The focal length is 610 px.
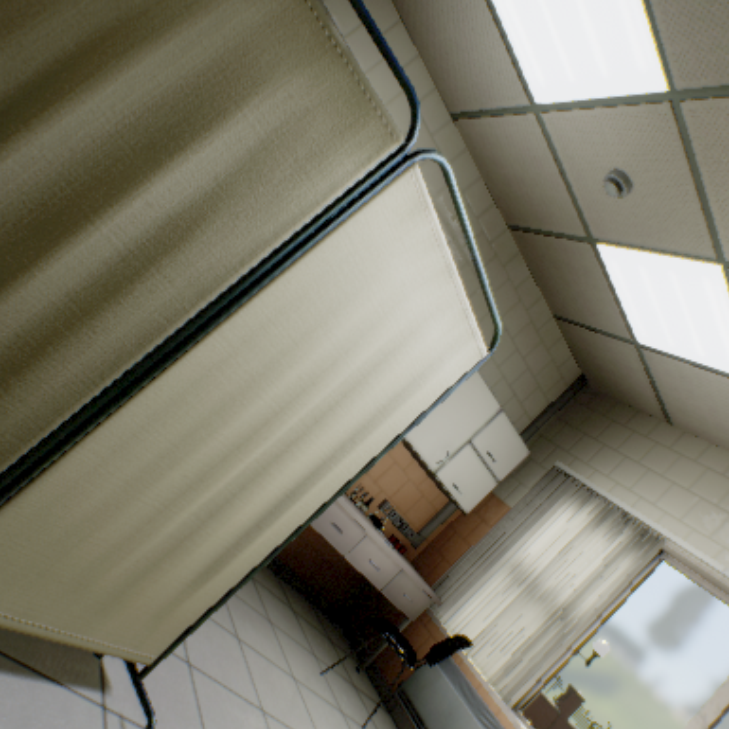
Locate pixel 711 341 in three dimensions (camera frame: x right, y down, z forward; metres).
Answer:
(2.25, -0.15, 3.80)

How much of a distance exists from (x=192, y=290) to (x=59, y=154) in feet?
1.21

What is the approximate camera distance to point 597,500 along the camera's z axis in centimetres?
486

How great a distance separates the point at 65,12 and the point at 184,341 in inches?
27.0

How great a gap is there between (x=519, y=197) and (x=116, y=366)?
3.74m

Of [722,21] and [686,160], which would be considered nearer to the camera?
[722,21]

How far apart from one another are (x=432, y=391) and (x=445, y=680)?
327cm

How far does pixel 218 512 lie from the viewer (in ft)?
5.84

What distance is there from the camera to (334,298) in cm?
162

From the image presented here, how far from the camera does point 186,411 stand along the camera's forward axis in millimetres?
1535

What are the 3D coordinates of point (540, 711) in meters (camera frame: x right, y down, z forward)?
(6.46, 12.61, 21.62)

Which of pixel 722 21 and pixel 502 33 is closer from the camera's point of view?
pixel 722 21

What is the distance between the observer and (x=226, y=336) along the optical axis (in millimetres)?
1496

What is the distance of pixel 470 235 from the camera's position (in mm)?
1786

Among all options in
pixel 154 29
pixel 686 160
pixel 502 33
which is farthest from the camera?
pixel 502 33

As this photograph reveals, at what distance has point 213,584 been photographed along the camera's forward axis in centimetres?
196

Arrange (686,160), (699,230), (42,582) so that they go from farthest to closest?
(699,230)
(686,160)
(42,582)

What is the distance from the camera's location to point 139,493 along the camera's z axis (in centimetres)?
158

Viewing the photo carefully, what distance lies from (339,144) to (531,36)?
2.38m

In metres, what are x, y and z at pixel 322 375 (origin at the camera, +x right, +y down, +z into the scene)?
(-0.11, 0.03, 1.73)

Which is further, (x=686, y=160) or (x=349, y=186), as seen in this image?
(x=686, y=160)

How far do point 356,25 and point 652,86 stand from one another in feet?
6.85

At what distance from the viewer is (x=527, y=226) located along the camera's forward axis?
4674 mm
